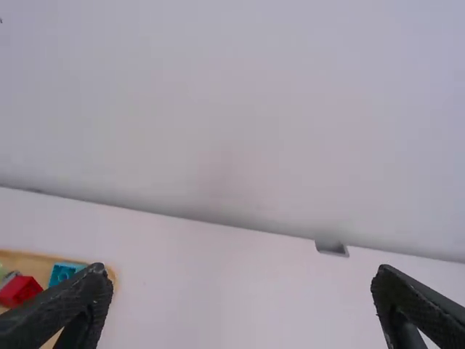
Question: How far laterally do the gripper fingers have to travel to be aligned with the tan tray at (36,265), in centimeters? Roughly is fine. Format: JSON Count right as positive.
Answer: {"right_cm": -29}

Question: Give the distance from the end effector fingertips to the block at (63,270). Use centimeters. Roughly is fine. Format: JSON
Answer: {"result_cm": 39}

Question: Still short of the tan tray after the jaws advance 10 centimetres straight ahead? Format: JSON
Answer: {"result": true}

